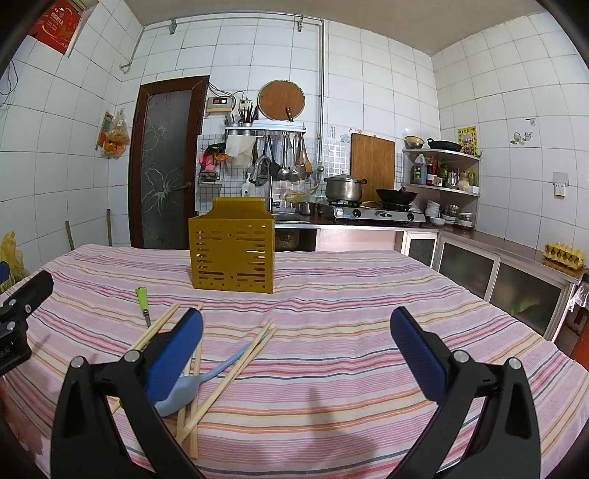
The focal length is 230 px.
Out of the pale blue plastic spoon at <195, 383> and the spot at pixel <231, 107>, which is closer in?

The nearer one is the pale blue plastic spoon at <195, 383>.

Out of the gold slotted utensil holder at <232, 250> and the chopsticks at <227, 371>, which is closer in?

The nearer one is the chopsticks.

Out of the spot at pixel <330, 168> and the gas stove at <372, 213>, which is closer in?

The nearer one is the gas stove at <372, 213>.

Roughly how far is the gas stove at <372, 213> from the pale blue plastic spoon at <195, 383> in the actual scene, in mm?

1335 mm or so.

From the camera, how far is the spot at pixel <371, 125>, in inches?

Its depth is about 67.3 in.

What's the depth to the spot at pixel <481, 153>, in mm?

Roughly 1363 mm.

